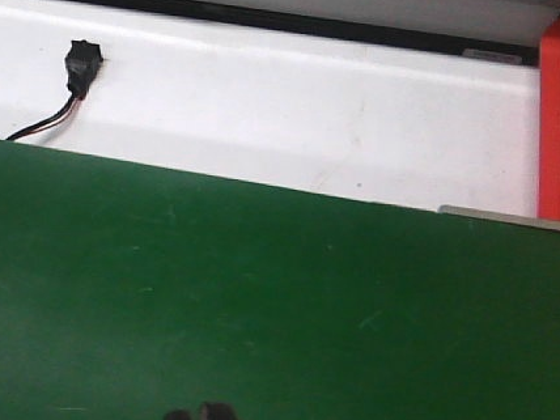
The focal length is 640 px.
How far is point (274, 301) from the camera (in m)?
0.300
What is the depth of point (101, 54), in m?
0.459
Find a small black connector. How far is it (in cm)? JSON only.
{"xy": [84, 59], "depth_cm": 44.0}
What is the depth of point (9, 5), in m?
0.484
